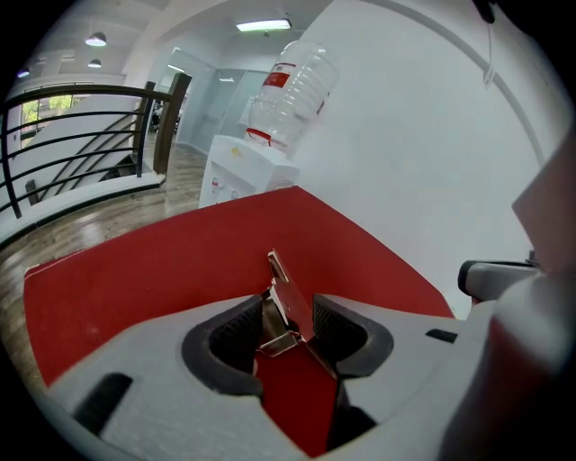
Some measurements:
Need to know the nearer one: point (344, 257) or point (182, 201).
point (344, 257)
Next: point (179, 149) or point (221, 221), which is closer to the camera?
point (221, 221)
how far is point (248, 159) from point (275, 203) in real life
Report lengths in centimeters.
18.6
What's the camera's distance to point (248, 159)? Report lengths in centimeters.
40.2
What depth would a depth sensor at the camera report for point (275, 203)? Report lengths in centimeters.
36.2
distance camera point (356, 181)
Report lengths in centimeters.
56.6
